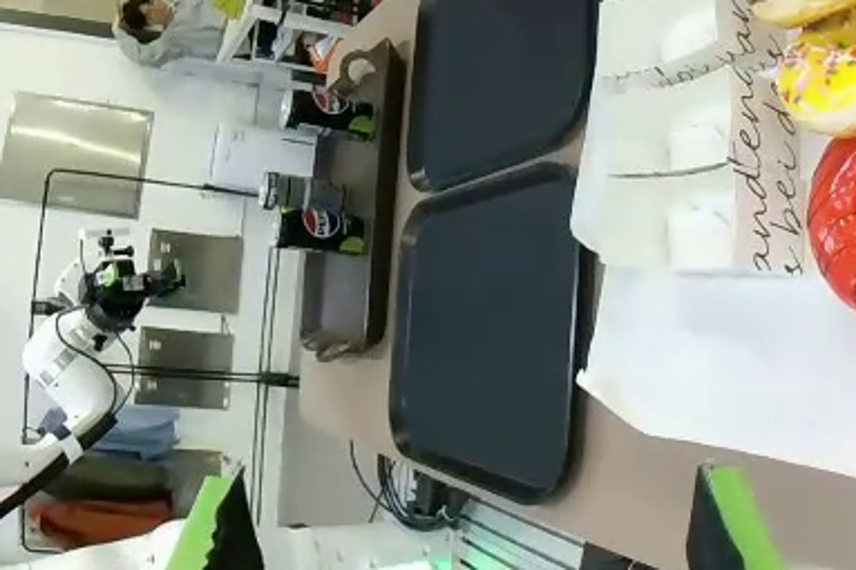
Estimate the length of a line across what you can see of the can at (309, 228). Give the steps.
True span ≈ 9.7 cm
Endpoints: (275, 225), (364, 235)
Span in pixels = sqrt((364 - 275)^2 + (235 - 225)^2) = 90 px
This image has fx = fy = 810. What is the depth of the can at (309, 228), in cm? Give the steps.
Depth = focal length * true span / span in pixels = 810 * 9.7 / 90 = 87.3 cm
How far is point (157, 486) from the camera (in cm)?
295.1
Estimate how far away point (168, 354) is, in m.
2.985
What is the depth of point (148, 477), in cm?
293.6
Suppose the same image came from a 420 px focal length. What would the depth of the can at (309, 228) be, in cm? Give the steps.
Depth = focal length * true span / span in pixels = 420 * 9.7 / 90 = 45.3 cm
